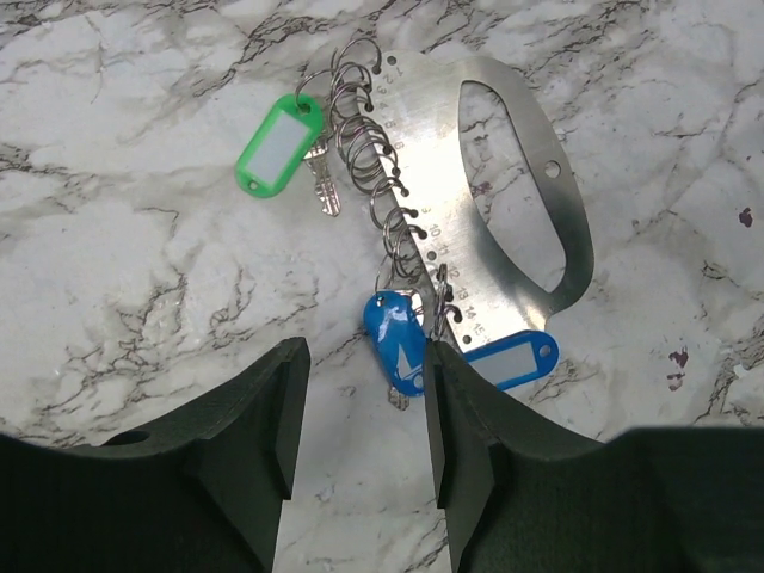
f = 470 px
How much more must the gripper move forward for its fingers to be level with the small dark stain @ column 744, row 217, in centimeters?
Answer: 9.5 centimeters
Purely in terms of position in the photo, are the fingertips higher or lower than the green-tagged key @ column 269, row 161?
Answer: lower
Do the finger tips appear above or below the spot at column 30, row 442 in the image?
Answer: above
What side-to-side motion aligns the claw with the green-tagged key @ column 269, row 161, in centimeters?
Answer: 4.3 centimeters left
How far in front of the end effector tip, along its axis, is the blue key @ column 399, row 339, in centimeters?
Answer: 3.2 centimeters
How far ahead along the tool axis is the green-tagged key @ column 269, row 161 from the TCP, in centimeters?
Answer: 9.0 centimeters
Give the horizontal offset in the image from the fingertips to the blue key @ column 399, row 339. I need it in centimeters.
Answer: 1.2 centimeters right
